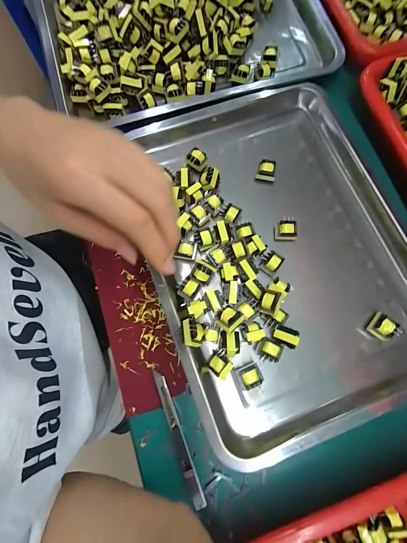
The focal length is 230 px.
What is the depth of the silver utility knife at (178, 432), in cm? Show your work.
Edge pixels: (154, 369), (201, 509)
Physical size parallel to the image plane ≈ 15.0 cm
Size in the image = sqrt((201 - 154)^2 + (509 - 369)^2) = 148 px
Depth = focal length * physical size / size in the image = 230 * 15.0 / 148 = 23.3 cm
